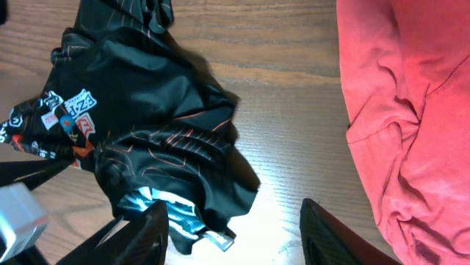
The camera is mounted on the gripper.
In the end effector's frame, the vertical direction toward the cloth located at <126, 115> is down.
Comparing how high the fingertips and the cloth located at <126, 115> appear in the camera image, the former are lower.
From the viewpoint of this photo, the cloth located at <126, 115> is 259 millimeters away.
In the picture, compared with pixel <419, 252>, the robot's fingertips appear higher.
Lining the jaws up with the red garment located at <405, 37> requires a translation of 160 millimeters to the right and 60 millimeters up.
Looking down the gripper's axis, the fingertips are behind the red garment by 165 millimeters.
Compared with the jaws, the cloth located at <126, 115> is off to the left.
